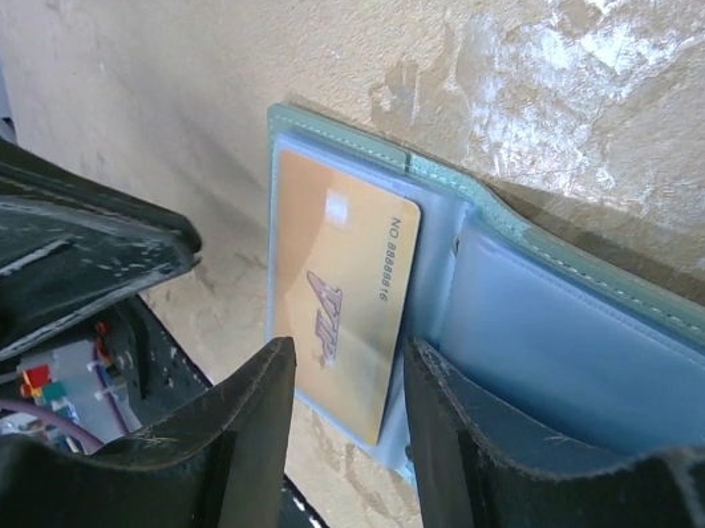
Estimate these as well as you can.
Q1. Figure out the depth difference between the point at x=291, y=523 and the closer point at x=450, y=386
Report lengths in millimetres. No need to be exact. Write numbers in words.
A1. One hundred forty-seven millimetres.

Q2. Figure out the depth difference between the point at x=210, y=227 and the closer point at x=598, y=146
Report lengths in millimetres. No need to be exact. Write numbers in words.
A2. One hundred thirty-eight millimetres.

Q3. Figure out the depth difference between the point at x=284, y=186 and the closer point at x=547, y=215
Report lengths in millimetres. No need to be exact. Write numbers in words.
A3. Fifty millimetres.

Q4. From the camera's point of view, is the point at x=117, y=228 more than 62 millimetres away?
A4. Yes.

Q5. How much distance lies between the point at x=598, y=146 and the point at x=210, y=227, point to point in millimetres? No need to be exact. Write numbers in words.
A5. One hundred seventy-eight millimetres.

